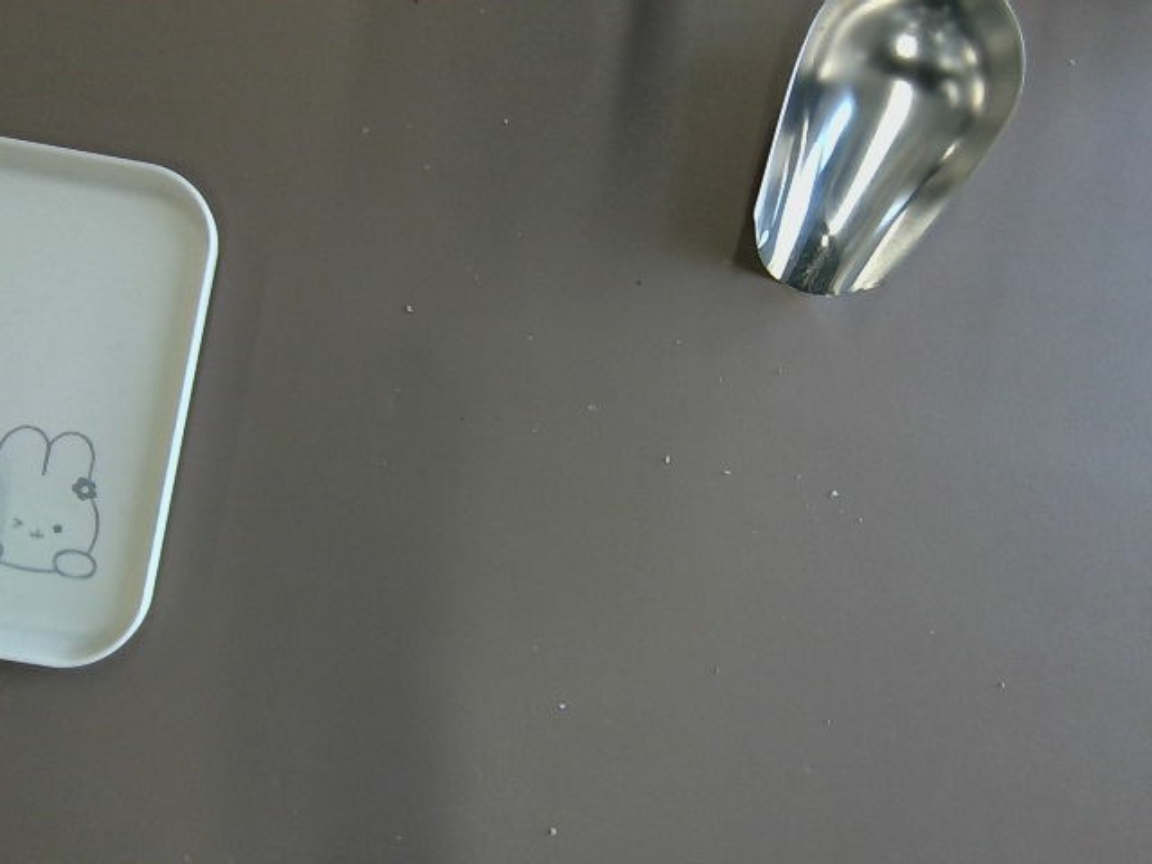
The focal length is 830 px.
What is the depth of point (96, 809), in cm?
36.5
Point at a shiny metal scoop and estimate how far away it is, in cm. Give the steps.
Position in the image: (902, 98)
Edge pixels: (784, 111), (976, 167)
Apparent span = sqrt((976 - 784)^2 + (167 - 111)^2) = 200 px
Physical span ≈ 9.3 cm
Distance = focal length * physical span / apparent span = 830 * 9.3 / 200 = 38.6 cm
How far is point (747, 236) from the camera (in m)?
0.397
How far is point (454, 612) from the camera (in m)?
0.379
